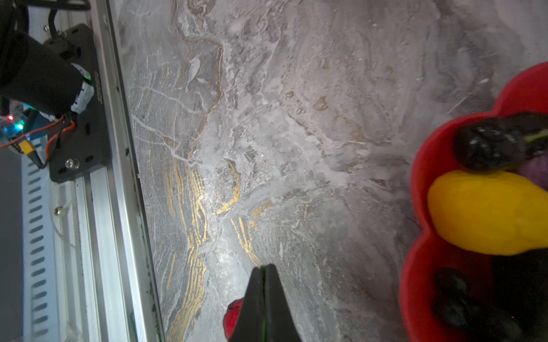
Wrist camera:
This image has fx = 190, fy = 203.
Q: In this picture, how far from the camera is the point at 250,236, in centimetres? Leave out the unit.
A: 18.0
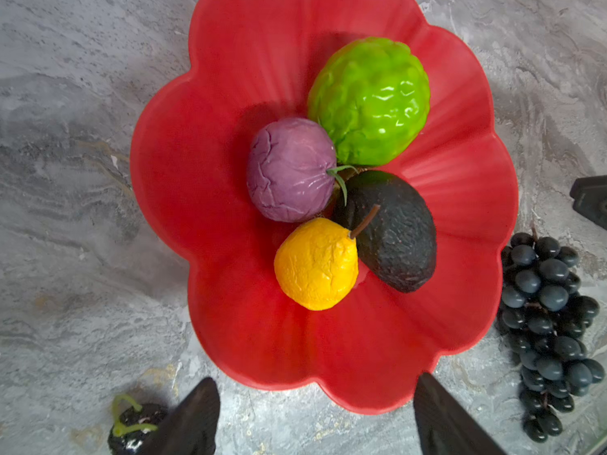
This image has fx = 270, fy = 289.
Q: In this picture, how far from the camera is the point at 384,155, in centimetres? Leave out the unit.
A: 17.7
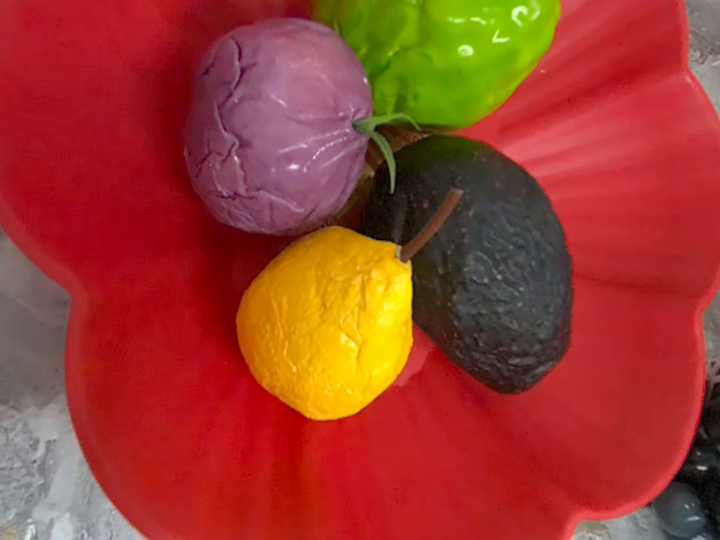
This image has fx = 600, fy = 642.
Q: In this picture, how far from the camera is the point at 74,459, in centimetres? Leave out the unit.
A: 17.5
